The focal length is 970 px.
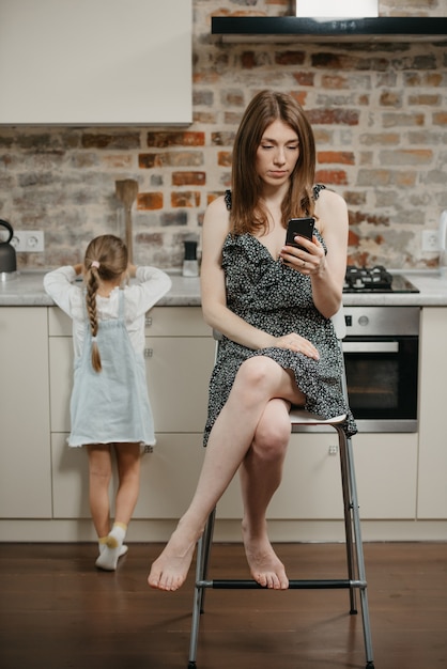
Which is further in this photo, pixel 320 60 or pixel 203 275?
pixel 320 60

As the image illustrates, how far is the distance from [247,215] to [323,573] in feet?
4.13

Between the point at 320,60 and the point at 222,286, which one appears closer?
the point at 222,286

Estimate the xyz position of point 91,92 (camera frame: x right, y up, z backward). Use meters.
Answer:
(-0.49, 0.90, -3.59)

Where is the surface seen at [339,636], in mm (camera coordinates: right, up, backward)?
(333, -867, -2787)

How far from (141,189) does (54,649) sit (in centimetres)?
194

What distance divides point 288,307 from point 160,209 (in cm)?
135

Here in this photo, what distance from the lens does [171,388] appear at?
11.3 feet

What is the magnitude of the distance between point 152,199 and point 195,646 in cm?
196

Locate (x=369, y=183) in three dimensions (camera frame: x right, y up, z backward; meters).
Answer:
(0.59, 0.61, -3.94)

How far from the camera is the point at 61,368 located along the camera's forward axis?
344cm

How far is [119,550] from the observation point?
3289 mm

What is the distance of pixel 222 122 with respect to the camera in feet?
12.8

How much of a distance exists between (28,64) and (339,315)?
160 cm

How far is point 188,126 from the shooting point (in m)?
3.90

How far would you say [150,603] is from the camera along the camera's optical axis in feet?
9.84

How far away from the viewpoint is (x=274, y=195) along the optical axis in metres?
2.81

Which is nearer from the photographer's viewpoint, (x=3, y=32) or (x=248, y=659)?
(x=248, y=659)

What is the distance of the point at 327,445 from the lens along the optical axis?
3.45m

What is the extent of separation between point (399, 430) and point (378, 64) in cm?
147

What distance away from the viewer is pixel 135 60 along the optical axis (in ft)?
11.7
